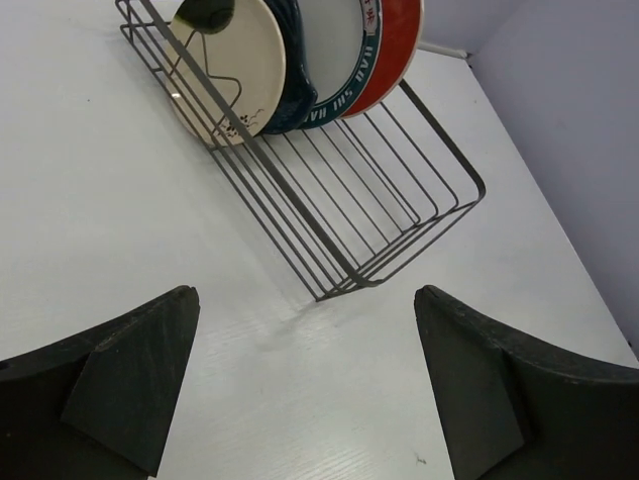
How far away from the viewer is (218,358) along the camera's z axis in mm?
342

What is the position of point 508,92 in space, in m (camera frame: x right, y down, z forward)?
(0.424, -0.331, 0.883)

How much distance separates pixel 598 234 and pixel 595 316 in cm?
17.9

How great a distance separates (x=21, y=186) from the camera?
12.78 inches

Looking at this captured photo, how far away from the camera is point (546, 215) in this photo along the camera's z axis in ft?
2.46

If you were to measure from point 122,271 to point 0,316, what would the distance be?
0.09 metres

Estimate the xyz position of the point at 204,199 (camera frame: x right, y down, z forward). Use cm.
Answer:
(-11.7, -4.1, 40.3)

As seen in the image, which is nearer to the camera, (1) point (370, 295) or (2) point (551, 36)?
(1) point (370, 295)

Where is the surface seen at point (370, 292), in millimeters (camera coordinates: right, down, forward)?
(60, 61, 459)

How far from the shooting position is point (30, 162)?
0.34m

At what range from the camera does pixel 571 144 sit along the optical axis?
78.7 centimetres

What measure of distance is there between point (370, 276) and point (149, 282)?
228 mm

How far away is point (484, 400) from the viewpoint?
8.7 centimetres

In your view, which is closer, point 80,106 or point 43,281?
point 43,281

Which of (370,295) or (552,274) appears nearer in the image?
(370,295)

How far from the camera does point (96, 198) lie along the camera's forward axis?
35.0 centimetres

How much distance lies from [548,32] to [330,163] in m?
0.62

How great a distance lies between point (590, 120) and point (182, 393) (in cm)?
85.0

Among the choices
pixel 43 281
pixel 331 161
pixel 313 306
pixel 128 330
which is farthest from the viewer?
pixel 331 161

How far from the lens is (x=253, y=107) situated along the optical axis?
391mm

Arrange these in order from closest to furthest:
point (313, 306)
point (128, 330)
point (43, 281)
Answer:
point (128, 330) < point (43, 281) < point (313, 306)

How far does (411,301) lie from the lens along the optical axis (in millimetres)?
484

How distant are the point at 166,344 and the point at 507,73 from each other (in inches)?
38.55
